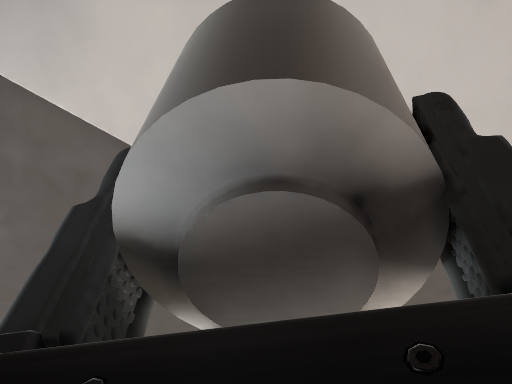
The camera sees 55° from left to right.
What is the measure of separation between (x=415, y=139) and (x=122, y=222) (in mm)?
65

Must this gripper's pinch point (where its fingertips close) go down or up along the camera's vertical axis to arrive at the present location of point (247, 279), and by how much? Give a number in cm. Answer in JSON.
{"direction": "down", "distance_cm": 2.8}

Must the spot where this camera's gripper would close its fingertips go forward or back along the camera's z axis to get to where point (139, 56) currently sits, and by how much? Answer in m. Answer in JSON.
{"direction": "forward", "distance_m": 0.136}

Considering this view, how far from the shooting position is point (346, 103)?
0.301 feet

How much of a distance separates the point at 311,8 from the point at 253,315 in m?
0.085

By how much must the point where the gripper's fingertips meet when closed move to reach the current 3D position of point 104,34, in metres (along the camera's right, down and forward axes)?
(-0.096, -0.081, 0.130)

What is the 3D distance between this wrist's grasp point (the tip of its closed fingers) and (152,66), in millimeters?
169

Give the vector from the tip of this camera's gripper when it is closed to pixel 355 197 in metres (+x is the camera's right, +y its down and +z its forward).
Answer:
(0.011, 0.011, -0.057)

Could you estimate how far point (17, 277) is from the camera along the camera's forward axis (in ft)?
1.383

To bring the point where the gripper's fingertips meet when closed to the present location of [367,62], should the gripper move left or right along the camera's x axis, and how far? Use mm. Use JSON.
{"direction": "right", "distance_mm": 18}

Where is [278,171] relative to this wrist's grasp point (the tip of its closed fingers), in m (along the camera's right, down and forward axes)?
(-0.004, 0.006, -0.060)

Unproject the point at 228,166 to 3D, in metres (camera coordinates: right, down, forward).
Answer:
(-0.005, -0.005, 0.094)

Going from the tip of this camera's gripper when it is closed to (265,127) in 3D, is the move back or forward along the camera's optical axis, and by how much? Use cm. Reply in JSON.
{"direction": "back", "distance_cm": 6.1}

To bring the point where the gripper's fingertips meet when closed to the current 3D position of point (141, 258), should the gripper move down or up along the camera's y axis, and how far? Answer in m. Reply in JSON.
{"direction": "down", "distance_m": 0.025}

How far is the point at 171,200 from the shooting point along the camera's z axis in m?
0.100

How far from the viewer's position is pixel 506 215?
0.292ft

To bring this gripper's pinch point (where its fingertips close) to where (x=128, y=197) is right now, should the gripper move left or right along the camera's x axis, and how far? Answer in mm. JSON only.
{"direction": "left", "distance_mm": 36}

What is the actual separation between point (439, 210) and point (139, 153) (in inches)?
2.53

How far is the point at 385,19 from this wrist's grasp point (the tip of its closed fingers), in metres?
0.155

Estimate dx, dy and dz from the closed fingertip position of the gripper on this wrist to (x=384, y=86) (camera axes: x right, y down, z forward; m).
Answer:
(0.020, -0.013, -0.046)
